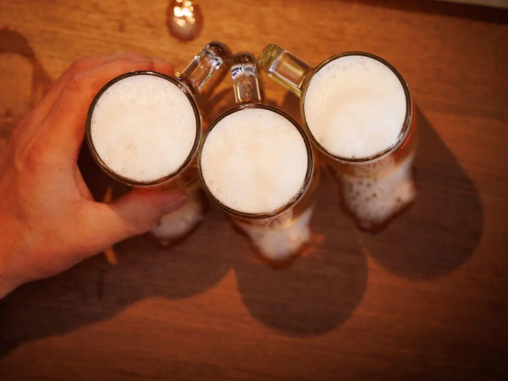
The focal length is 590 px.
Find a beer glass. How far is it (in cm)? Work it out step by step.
Position in the image: (255, 145)
Edges: (234, 55), (283, 261)
Size in the image = sqrt((283 - 234)^2 + (261 - 55)^2) = 212 px
Real size: about 14.0 cm
Distance = focal length * real size / size in the image = 590 * 14.0 / 212 = 39.0 cm
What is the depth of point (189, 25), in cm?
44.0
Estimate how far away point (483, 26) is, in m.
0.435
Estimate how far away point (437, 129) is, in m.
0.435
